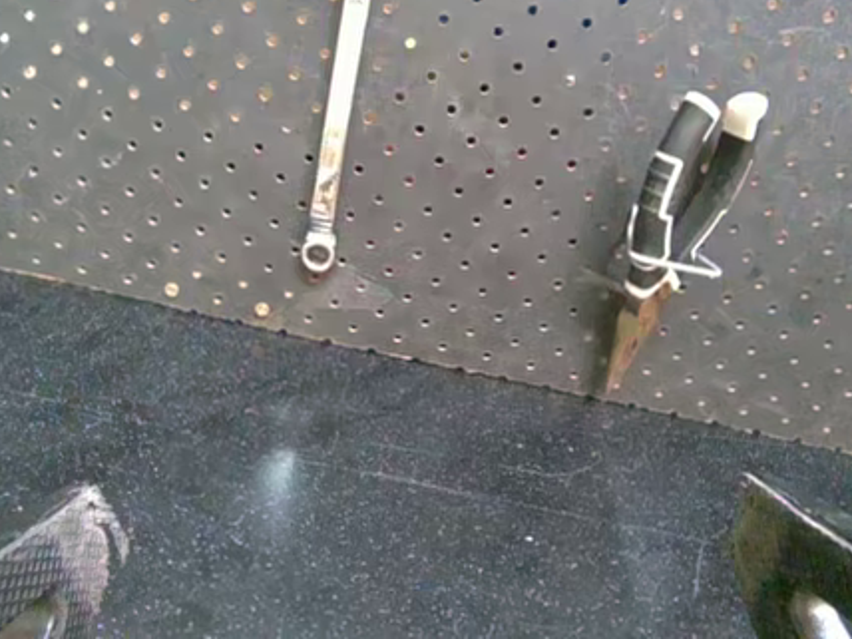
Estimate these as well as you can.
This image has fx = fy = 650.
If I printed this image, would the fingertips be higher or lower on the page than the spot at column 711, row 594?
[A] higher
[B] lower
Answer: A
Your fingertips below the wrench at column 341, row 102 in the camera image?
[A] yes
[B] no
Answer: A
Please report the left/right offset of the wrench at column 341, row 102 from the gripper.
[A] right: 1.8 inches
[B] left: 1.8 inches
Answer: B
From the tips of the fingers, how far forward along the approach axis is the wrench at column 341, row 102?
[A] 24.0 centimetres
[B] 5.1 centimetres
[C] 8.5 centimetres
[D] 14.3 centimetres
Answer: A
